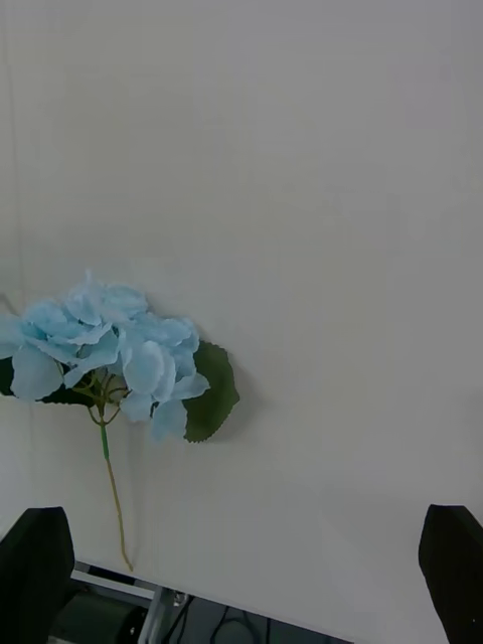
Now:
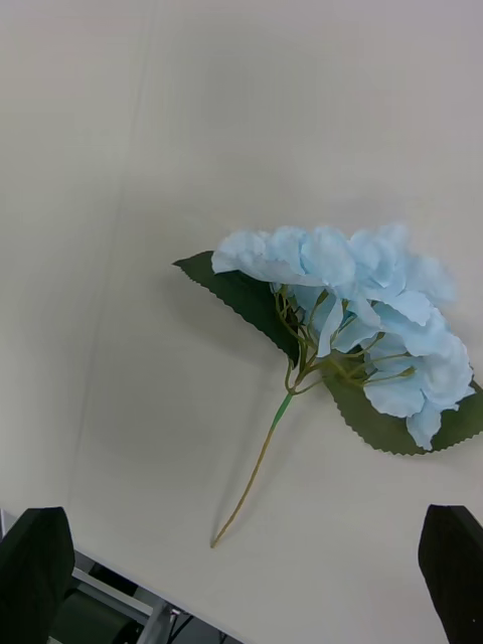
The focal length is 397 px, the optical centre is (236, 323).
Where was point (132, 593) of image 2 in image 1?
[132, 582]
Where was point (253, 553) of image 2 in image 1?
[213, 524]
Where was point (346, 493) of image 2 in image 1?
[284, 452]
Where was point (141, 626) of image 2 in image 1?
[145, 609]
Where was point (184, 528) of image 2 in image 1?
[147, 513]
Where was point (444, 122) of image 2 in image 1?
[302, 83]
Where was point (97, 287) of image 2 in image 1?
[15, 300]
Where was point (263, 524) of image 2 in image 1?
[216, 495]
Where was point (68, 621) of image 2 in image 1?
[73, 620]
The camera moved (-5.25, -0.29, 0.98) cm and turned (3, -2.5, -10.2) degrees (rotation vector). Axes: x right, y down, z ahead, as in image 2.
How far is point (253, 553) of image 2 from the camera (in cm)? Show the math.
In image 1: (213, 524)
Lens distortion: small
Corrected for the turn = (213, 524) rotated by (-3, 2.5, 10.2) degrees = (192, 544)
Disparity in x = 192 - 253 = -61 px
Pixels from centre = 192 - 236 = -44 px
Depth = (focal length × move right - pixels from centre × move ahead) / disparity = (397 × (-5.25) - (-44) × 0.98) / (-61) = (-2084.25 - (-43.12)) / (-61) = -2041.13 / (-61) = 33.5 cm
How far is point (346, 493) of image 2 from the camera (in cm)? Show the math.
In image 1: (284, 452)
Lens distortion: small
Corrected for the turn = (284, 452) rotated by (-3, 2.5, 10.2) degrees = (277, 484)
Disparity in x = 277 - 346 = -69 px
Pixels from centre = 277 - 236 = 41 px
Depth = (focal length × move right - pixels from centre × move ahead) / disparity = (397 × (-5.25) - 41 × 0.98) / (-69) = (-2084.25 - 40.18) / (-69) = -2124.43 / (-69) = 30.8 cm
